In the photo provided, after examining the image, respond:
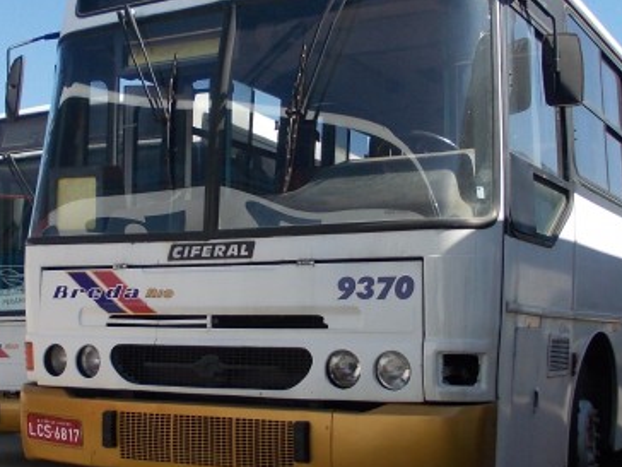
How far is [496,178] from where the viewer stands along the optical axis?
5422 millimetres

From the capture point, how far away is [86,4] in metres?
6.70

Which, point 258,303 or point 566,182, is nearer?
point 258,303

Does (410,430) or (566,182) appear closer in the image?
(410,430)

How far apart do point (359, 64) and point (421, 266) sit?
3.59ft

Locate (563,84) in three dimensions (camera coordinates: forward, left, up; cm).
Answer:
(594, -132, 78)

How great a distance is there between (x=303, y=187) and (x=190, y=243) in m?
0.68

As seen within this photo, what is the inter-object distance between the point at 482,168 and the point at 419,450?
53.8 inches

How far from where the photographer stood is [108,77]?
254 inches

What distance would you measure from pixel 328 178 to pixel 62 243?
1.68 metres

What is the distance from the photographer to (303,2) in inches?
230

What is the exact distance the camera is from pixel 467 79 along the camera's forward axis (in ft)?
18.1

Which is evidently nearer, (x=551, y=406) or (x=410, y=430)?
(x=410, y=430)

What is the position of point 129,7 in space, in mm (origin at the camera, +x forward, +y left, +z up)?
(6442, 1050, 1302)

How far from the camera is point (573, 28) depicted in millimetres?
7213

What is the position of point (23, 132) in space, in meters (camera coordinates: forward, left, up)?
(10.76, 2.77, 0.97)

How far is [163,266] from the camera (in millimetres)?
5879

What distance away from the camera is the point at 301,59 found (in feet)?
18.7

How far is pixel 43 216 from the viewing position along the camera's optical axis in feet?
21.3

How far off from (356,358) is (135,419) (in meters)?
1.27

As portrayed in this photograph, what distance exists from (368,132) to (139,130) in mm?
1391
